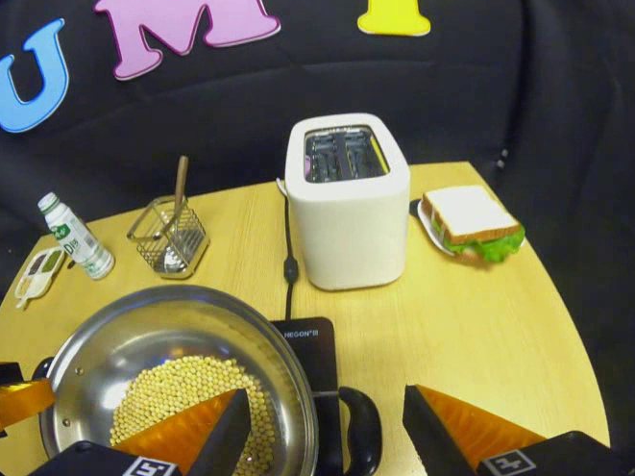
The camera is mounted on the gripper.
open gripper how much for the white two-slot toaster at (348, 202)?
[A] 109 mm [B] 61 mm
A
Calculate the distance from the shiny round stainless-steel pot at (109, 360) to the flat black induction cooktop at (306, 337).
[A] 96 mm [B] 444 mm [C] 44 mm [D] 206 mm
D
